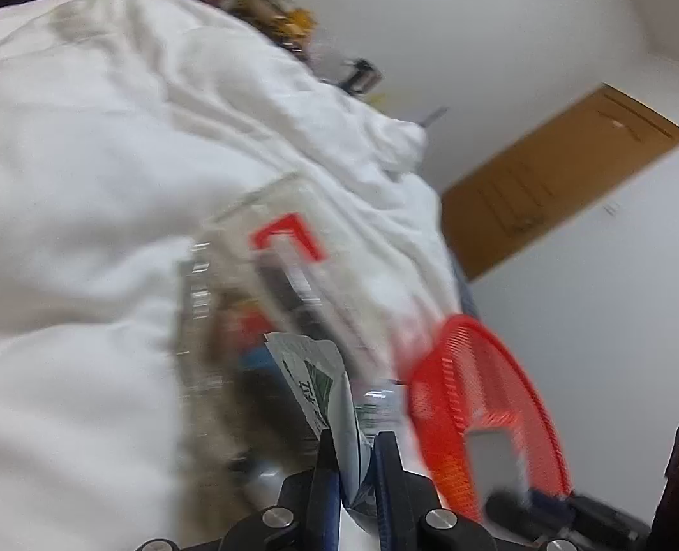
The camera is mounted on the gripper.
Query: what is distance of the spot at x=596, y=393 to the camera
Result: ~132.9 cm
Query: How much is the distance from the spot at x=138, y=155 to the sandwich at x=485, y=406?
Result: not in this picture
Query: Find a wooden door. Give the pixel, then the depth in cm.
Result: x=552, y=187, 212.2 cm
